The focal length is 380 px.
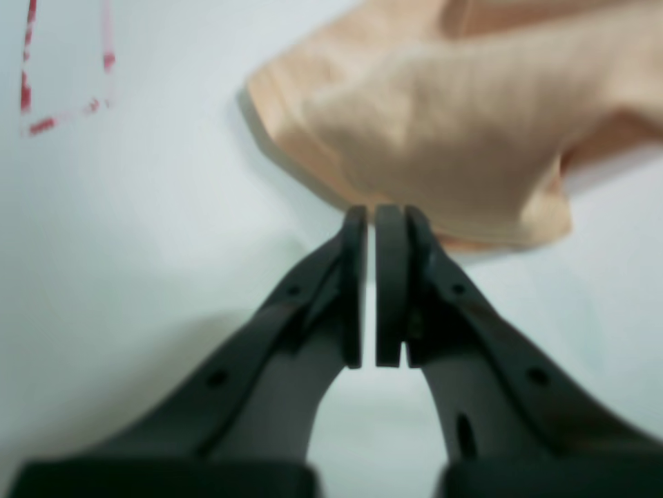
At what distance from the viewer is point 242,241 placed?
24.3cm

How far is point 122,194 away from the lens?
0.288 m

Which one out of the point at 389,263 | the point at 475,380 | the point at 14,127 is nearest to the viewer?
the point at 475,380

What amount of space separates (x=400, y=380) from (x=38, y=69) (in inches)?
15.88

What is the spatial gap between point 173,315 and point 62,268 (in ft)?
0.336

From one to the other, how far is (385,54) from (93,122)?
23.3cm

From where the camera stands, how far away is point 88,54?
343 millimetres

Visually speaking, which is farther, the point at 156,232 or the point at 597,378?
the point at 156,232

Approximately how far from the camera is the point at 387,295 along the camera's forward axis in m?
0.094

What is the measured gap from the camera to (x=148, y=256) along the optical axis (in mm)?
265

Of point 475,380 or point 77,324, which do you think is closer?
point 475,380

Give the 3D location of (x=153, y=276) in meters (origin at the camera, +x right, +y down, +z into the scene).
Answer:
(-0.113, 0.018, 0.259)

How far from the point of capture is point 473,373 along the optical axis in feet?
0.227

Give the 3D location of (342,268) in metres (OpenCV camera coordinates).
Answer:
(0.003, 0.005, 0.095)

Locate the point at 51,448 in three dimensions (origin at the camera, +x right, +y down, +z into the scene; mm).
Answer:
(-171, 123, 252)

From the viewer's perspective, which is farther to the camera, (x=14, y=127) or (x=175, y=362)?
(x=14, y=127)

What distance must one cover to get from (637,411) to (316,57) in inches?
10.63

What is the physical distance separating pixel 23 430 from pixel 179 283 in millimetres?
137

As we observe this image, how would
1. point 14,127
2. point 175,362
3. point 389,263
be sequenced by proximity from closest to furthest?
point 389,263, point 175,362, point 14,127

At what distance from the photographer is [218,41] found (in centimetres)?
29.6

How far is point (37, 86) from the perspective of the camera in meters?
0.355

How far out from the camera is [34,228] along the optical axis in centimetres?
30.8

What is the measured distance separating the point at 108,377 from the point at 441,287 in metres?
0.243
